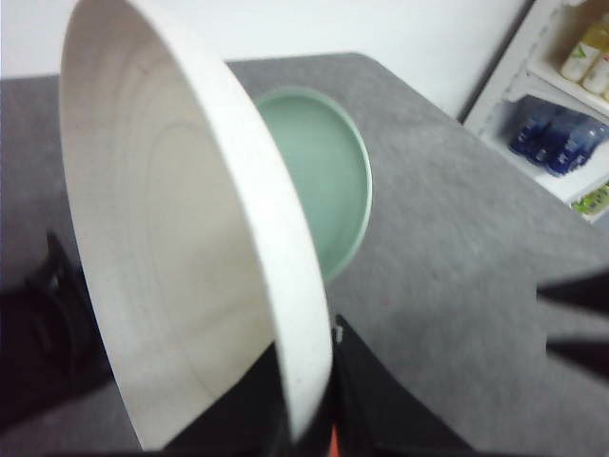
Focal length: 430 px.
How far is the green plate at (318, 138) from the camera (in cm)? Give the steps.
True size ≈ 16.5 cm
Opposite edges: (296, 88), (357, 247)
Size in pixels = √((357 - 296)² + (247 - 88)²) = 170 px
Depth = focal length × true size / size in pixels = 430 × 16.5 / 170 = 41.7 cm
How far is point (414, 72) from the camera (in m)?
1.18
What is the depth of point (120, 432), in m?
0.33
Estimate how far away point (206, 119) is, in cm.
8.6
